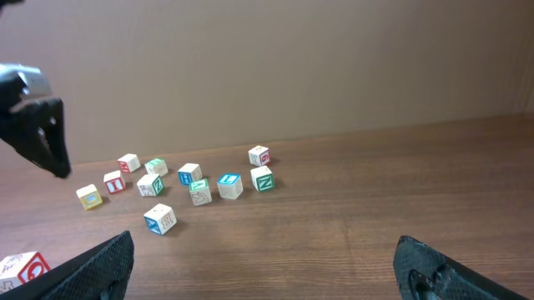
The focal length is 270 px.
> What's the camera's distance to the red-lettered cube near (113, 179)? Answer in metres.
0.518 m
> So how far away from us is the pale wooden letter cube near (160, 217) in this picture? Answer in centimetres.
38.5 cm
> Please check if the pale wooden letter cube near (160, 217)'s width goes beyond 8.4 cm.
nope
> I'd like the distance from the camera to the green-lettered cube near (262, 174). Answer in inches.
17.7 in
